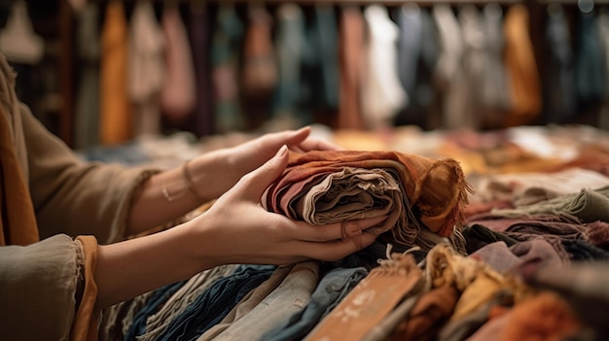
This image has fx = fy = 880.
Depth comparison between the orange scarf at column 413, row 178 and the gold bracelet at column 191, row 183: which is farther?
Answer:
The gold bracelet.
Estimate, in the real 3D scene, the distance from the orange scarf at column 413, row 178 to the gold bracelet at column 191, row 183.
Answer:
~34.9 centimeters.
